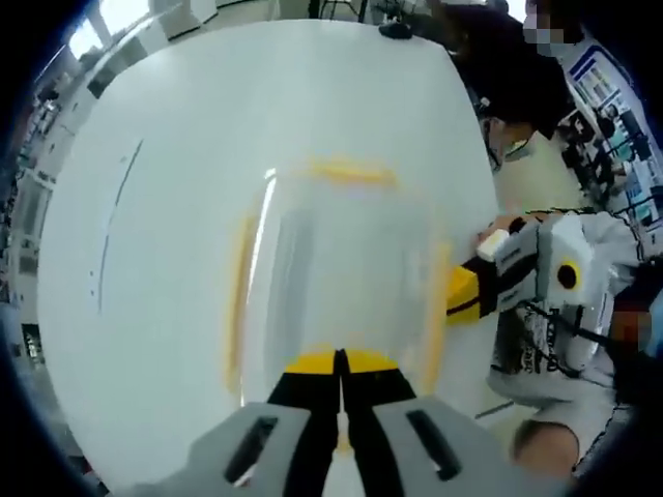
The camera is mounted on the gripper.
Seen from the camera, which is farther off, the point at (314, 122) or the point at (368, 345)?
the point at (314, 122)
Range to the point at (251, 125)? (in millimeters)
228 mm
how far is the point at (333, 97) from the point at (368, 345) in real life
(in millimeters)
300 mm
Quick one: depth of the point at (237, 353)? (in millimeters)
178 mm
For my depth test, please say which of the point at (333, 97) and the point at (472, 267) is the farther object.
the point at (333, 97)
